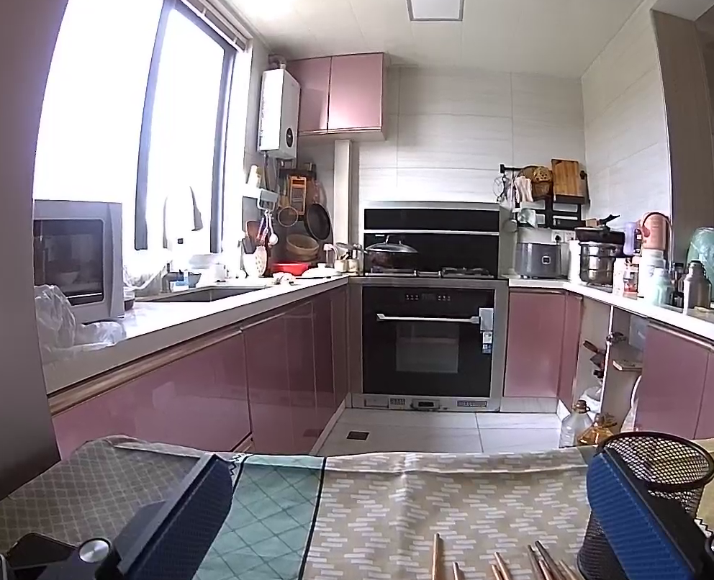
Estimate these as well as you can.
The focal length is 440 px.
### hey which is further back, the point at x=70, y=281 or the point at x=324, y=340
the point at x=324, y=340

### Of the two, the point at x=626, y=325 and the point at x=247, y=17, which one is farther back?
the point at x=247, y=17

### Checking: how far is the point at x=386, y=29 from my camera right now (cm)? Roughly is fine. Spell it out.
two hundred thirty-two centimetres

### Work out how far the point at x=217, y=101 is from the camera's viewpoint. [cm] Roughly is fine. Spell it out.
two hundred thirty-one centimetres

